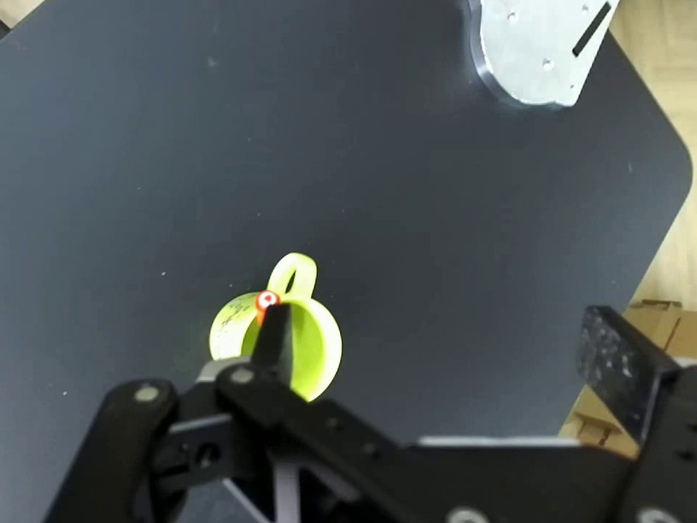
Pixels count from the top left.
Question: how far away is the mug at (317,340) from the camera in this shot
Answer: around 429 millimeters

Question: closer one? the spot at pixel (567,51) / the spot at pixel (643,31)
Answer: the spot at pixel (567,51)

Question: For this image, determine the depth of the silver metal plate at (533,53).
Answer: around 627 millimeters

